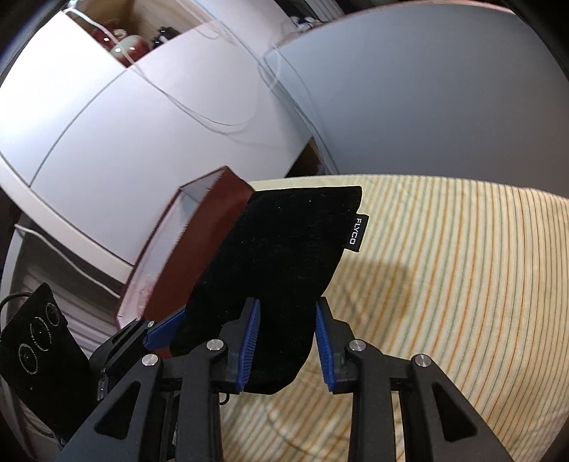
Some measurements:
which is nearer, the striped counter @ (445, 284) or the surface at (177, 179)
Reply in plain English.
Answer:
Depth-wise, of the striped counter @ (445, 284) and the surface at (177, 179), the nearer is the striped counter @ (445, 284).
How much distance separates the camera from the red box (m)? Reply in plain English.
Answer:
The distance from the camera to the red box is 0.276 m.
